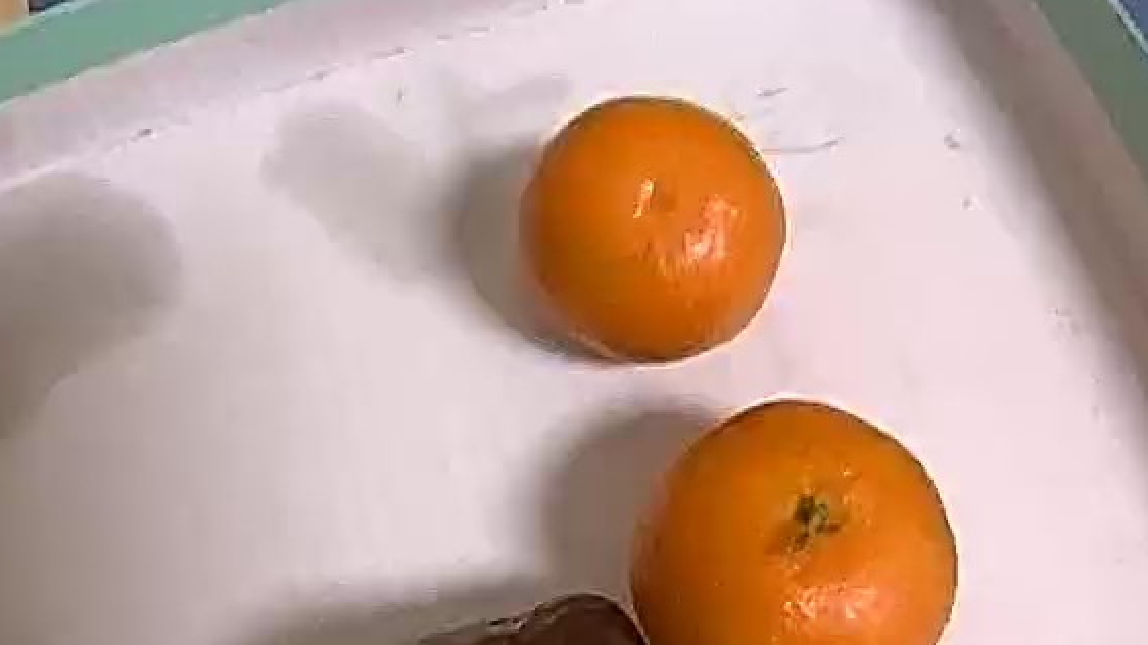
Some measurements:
Prompt: Drag the tray at x=150, y=356 horizontally toward the nearest side edge of the frame. Which of its sides is at the back, right or left?
Response: right

Prompt: If the photo were flipped vertically, which side would the tray at x=150, y=356 be on, left or right?
Response: left

